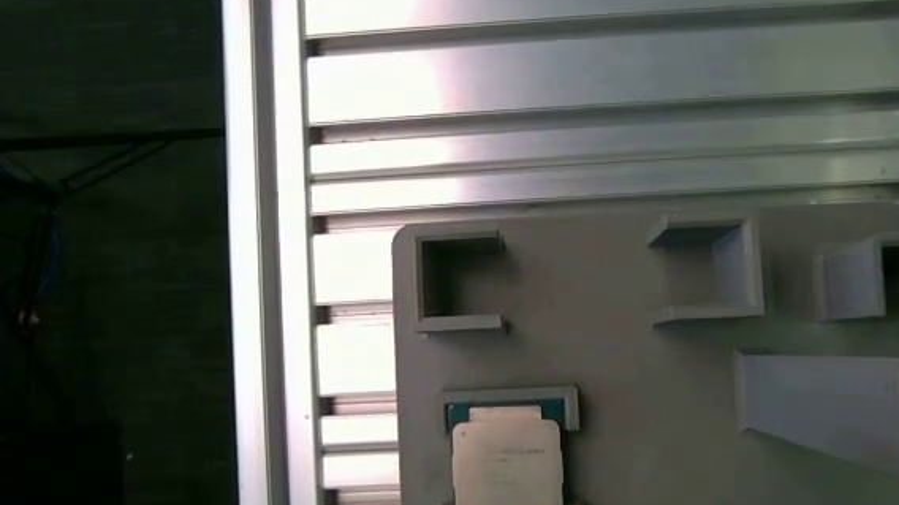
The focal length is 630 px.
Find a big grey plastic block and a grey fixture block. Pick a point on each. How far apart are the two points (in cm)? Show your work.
Big grey plastic block: pixel (451, 258), depth ≈ 26.6 cm
Grey fixture block: pixel (898, 271), depth ≈ 24.3 cm
Offset across the image ≈ 17.6 cm
Depth offset = 26.6 - 24.3 = 2.3 cm
Straight-line distance = √(offset across the image² + depth offset²) = √(17.6² + 2.3²) = 17.7 cm
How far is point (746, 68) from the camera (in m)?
0.271
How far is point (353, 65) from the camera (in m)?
0.279
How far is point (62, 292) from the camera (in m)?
1.149
